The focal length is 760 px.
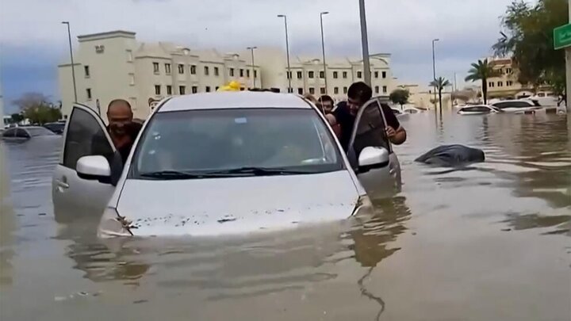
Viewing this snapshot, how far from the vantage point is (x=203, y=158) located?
5.28 meters

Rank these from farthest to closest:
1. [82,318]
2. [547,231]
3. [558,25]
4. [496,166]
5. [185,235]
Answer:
[558,25], [496,166], [547,231], [185,235], [82,318]

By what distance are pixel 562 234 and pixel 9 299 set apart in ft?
12.5

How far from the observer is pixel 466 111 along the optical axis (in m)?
57.5

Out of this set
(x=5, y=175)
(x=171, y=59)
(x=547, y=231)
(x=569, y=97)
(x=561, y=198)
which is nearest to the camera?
(x=547, y=231)

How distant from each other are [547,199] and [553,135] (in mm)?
12657

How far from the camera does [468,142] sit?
20.0 meters

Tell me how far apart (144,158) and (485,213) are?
308 cm

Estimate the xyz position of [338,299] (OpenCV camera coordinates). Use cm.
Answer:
(27, 70, 386)

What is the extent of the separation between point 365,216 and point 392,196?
224 centimetres

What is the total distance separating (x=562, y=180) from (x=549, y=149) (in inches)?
228

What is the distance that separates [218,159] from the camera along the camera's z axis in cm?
526

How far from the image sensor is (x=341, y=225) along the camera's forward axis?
15.4ft

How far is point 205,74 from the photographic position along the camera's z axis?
77.0 meters

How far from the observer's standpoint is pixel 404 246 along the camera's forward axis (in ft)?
17.1

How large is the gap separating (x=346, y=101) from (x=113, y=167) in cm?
305

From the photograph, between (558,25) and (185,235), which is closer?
(185,235)

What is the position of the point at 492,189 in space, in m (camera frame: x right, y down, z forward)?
(2.33, 0.32, 8.61)

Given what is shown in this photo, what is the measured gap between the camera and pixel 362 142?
6.95m

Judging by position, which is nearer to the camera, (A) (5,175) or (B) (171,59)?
(A) (5,175)

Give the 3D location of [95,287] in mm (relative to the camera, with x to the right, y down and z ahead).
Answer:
(-1082, 723, 4355)

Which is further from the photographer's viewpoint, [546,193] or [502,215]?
[546,193]

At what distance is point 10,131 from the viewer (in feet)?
135
